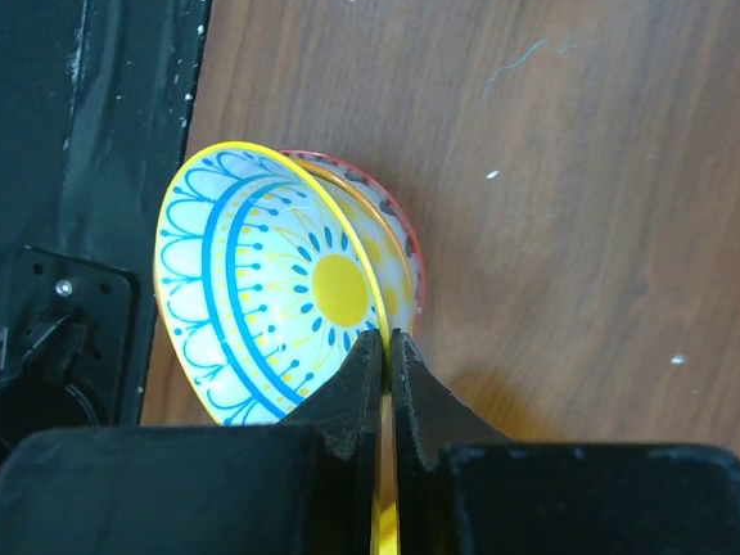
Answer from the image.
Q1. Is the surface at <75, 375> nearer the camera than the surface at <555, 180>, or is it the reverse? Use a full sentence.
A1. Depth-wise, of the surface at <75, 375> and the surface at <555, 180>, the nearer is the surface at <555, 180>.

Q2. How far is it from the surface at <247, 171> over to the surface at <523, 401>? Give it in m. Use a full sentence.
A2. The actual distance between the surface at <247, 171> and the surface at <523, 401> is close to 0.192 m.

Q3. Which one is closer to the lens, the surface at <338, 99> or the surface at <247, 171>, in this image? Use a full sentence.
A3. Between the surface at <338, 99> and the surface at <247, 171>, the one that comes first in depth is the surface at <247, 171>.

